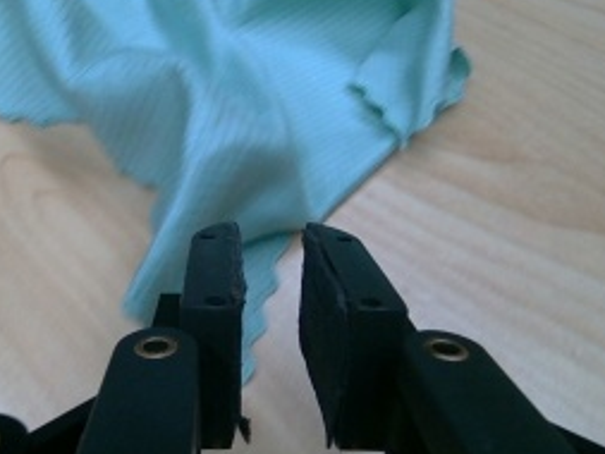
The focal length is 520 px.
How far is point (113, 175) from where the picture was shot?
0.171 meters

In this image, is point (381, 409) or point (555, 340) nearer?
point (381, 409)

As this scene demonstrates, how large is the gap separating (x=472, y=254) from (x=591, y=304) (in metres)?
0.035

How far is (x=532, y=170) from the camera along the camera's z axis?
7.37 inches

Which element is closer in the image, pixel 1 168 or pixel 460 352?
pixel 460 352

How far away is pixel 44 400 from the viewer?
0.130 metres

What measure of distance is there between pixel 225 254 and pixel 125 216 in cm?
8.7

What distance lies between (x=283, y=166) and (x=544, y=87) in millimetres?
120

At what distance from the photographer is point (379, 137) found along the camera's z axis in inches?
7.40

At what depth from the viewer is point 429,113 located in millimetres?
188

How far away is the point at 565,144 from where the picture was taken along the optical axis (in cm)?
19.4

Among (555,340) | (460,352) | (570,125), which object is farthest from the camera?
(570,125)

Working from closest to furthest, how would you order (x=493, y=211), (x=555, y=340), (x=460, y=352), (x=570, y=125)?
(x=460, y=352) < (x=555, y=340) < (x=493, y=211) < (x=570, y=125)

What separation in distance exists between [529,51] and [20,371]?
0.216m

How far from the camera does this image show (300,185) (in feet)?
0.531

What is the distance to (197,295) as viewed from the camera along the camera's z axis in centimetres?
7.7

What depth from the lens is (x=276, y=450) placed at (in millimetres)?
131

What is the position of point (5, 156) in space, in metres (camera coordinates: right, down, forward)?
(-0.104, -0.025, 0.171)

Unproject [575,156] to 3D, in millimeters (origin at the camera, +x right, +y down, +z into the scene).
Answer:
(91, -24, 192)

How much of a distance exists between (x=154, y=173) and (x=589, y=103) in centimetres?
15.9

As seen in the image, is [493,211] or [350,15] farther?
[350,15]

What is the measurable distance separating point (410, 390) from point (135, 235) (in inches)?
4.49

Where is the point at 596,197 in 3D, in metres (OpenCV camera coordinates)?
(0.094, -0.009, 0.183)
